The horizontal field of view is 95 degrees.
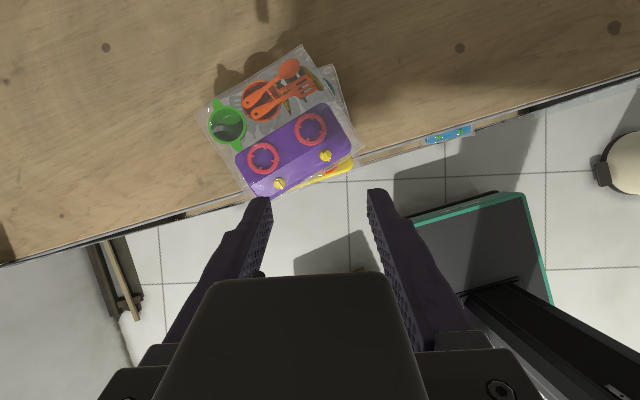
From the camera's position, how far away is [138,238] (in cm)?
124.4

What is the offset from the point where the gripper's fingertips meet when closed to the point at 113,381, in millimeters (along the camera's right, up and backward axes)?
(-41, -33, 110)

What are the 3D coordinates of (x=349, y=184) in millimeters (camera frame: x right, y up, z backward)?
(121, 64, -1208)

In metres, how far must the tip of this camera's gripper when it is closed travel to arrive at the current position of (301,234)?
1.070

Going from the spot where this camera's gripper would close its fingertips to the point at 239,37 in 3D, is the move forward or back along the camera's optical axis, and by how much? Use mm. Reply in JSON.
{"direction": "forward", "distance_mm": 138}

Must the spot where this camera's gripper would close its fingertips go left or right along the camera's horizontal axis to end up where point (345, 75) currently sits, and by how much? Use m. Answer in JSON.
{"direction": "right", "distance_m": 0.027}

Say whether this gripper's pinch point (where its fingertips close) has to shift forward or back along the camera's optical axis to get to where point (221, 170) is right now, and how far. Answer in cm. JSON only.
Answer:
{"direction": "forward", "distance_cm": 14.7}

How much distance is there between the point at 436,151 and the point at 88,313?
59.80 inches

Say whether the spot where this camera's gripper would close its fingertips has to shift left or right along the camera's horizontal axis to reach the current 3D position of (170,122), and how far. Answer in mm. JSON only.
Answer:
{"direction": "left", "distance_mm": 159}

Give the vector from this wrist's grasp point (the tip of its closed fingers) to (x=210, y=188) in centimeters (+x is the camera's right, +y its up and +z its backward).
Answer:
(-11.8, 1.6, -14.9)

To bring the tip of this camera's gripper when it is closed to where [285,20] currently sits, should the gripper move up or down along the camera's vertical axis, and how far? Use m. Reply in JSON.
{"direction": "up", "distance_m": 0.189}

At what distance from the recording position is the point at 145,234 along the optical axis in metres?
1.242

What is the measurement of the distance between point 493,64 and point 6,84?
51.5 cm

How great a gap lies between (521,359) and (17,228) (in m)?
0.934

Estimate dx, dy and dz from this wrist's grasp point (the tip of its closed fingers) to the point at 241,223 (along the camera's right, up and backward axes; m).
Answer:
(-0.036, -0.008, 0.031)

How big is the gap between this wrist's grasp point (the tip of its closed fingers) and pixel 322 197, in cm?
104.6

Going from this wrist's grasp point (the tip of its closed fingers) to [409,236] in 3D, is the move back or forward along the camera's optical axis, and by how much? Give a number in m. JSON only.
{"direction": "back", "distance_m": 0.053}

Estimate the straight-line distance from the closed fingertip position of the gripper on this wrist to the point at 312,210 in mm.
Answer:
1051

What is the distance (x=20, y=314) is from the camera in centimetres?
92.5

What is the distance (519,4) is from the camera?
298 millimetres
